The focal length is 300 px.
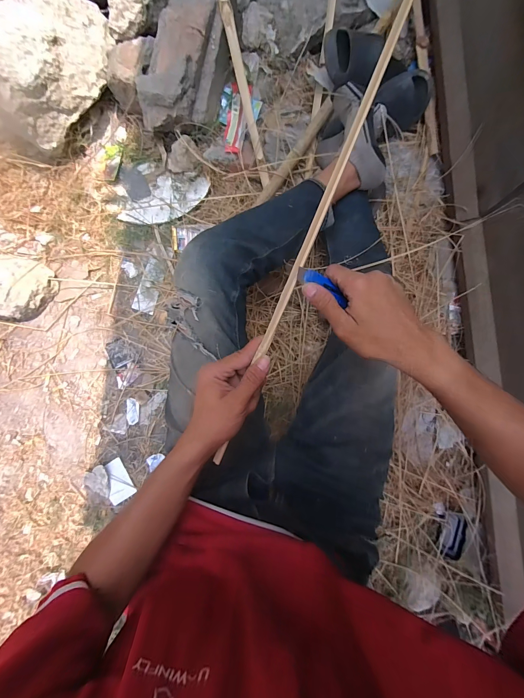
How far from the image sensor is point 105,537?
35.6 centimetres

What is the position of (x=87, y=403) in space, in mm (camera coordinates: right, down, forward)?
(-478, 145, 829)

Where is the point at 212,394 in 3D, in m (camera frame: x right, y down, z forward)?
(-0.056, 0.050, 0.342)

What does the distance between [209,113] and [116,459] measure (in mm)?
952

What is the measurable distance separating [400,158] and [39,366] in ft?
3.75

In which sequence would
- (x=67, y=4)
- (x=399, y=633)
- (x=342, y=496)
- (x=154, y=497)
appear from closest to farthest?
(x=399, y=633) → (x=154, y=497) → (x=342, y=496) → (x=67, y=4)

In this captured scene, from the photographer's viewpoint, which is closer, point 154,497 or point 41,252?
point 154,497

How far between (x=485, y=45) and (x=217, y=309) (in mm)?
864

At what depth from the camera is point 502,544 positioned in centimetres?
67.3

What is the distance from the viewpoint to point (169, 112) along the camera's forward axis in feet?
2.27

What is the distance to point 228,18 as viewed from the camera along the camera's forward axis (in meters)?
0.66

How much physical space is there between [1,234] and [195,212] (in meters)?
0.55

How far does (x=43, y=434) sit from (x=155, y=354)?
0.37 meters

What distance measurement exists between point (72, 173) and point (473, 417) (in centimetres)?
107.1

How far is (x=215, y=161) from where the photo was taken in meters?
0.77

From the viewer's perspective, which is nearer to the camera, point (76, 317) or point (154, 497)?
point (154, 497)

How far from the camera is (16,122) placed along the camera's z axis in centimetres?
63.9

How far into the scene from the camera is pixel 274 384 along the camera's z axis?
0.78 metres

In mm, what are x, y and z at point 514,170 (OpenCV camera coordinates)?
(497, -354, 565)

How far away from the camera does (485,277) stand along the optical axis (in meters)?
0.68

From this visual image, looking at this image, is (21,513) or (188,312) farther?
(21,513)

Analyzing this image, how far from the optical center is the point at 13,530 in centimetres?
79.4

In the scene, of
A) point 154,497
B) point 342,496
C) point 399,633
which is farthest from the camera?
point 342,496
